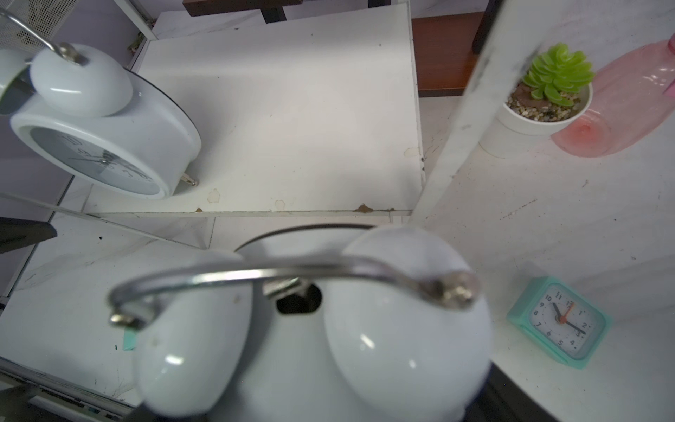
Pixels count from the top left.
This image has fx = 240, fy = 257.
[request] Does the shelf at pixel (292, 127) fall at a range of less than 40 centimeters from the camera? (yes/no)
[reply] Yes
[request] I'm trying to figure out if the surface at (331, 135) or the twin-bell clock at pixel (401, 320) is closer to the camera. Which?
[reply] The twin-bell clock at pixel (401, 320)
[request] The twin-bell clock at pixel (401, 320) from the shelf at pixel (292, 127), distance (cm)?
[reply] 17.9 centimeters
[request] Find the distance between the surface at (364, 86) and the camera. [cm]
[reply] 20.2 centimeters
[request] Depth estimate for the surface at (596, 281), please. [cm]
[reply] 26.9 centimeters
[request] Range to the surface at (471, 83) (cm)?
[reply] 6.2 centimeters
